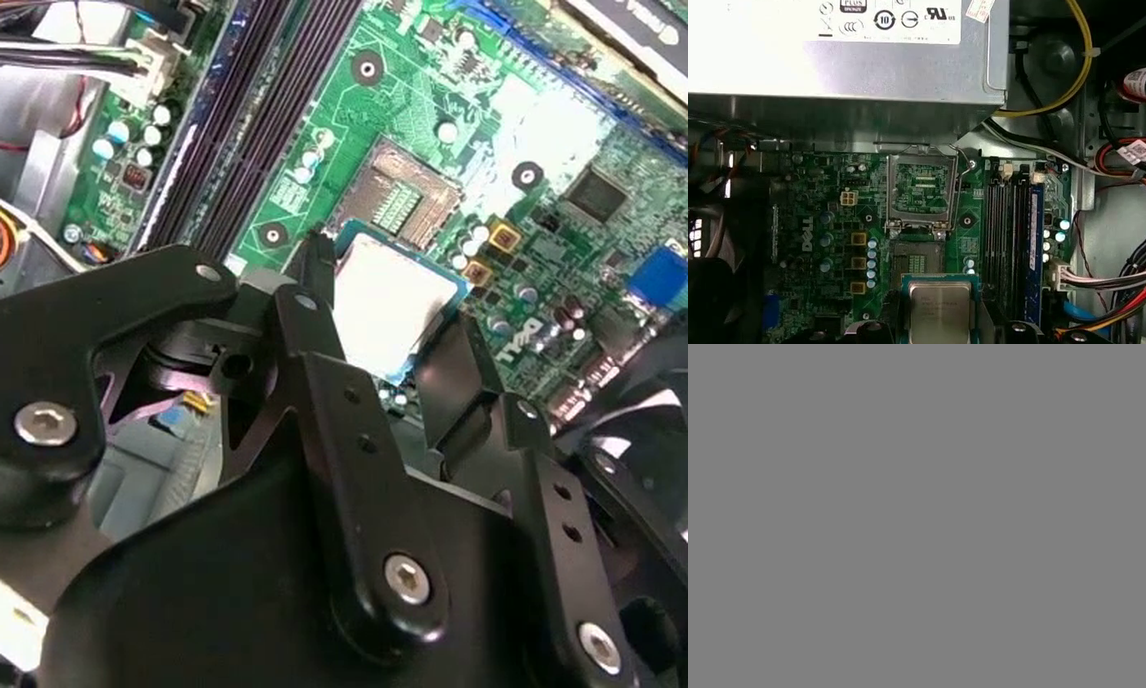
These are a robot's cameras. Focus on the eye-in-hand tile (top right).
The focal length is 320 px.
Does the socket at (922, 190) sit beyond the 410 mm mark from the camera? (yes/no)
no
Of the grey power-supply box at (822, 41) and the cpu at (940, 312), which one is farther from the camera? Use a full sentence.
Between the cpu at (940, 312) and the grey power-supply box at (822, 41), the greater distance from the camera belongs to the cpu.
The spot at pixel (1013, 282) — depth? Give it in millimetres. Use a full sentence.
From where the picture was taken, the spot at pixel (1013, 282) is about 240 mm away.
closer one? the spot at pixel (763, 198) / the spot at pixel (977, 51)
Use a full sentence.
Between the spot at pixel (763, 198) and the spot at pixel (977, 51), the one more in the foreground is the spot at pixel (977, 51).
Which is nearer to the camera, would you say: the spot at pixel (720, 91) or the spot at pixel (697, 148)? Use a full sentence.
Checking the spot at pixel (720, 91) against the spot at pixel (697, 148), the one with less depth is the spot at pixel (720, 91).
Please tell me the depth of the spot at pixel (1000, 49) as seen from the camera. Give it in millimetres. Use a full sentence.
The spot at pixel (1000, 49) appears at a camera distance of 106 mm.
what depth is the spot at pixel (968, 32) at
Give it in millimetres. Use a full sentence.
The distance between the lens and the spot at pixel (968, 32) is 106 mm.
